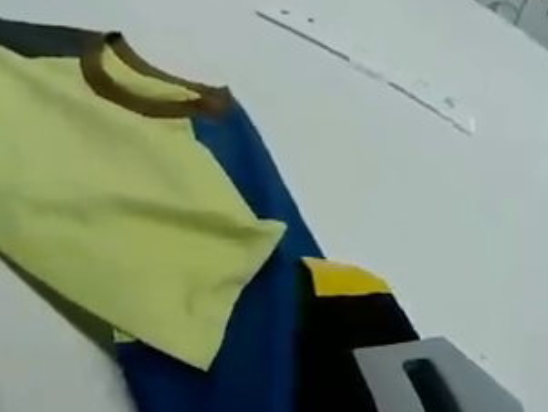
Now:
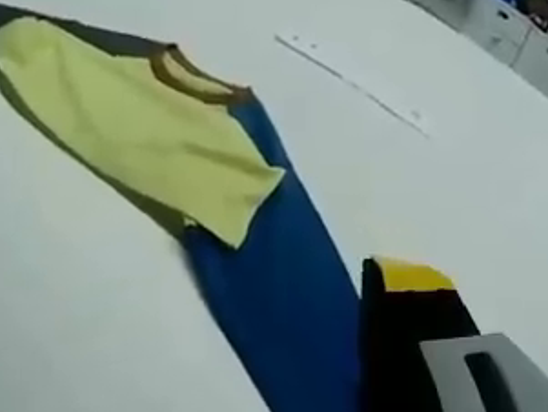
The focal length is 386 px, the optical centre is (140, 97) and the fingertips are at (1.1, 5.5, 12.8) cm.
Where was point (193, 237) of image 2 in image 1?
[131, 357]
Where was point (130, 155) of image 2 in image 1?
[32, 217]
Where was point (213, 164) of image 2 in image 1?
[167, 230]
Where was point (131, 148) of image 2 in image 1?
[38, 206]
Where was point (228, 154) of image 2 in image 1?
[191, 211]
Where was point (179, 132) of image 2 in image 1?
[113, 176]
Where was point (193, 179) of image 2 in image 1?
[133, 260]
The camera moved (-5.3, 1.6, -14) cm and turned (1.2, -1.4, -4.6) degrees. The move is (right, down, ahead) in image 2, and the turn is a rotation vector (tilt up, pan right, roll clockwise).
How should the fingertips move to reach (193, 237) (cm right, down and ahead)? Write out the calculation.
Same point in image 1: (131, 357)
Lens distortion: too large to triangulate
Depth by eye ≈ 29.0 cm
Right of the camera ≈ 4.2 cm
Down from the camera ≈ 11.1 cm
From the fingertips = (right, down, depth) - fingertips = (4.2, 11.1, 29.0) - (1.1, 5.5, 12.8) = (3.1, 5.6, 16.2) cm
Is that point where the fingertips would close? no
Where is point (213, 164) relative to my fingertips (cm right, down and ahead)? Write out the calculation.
Same point in image 1: (167, 230)
Lens distortion: small
Without the rotation = (167, 230) rotated by (-1.2, 1.4, 4.6) degrees = (166, 241)
Parallax in y = 241 - 164 = 77 px
Pixels from centre = 241 - 97 = 144 px
Depth = (focal length * move down - pixels from centre * move ahead) / parallax = (386 * 1.6 - 144 * (-14)) / 77 = (617.6 - (-2016)) / 77 = 2633.6 / 77 = 34.2 cm
Right of the camera ≈ 6.7 cm
Down from the camera ≈ 6.1 cm
From the fingertips = (right, down, depth) - fingertips = (6.7, 6.1, 34.2) - (1.1, 5.5, 12.8) = (5.6, 0.6, 21.4) cm
Is that point where the fingertips would close? no
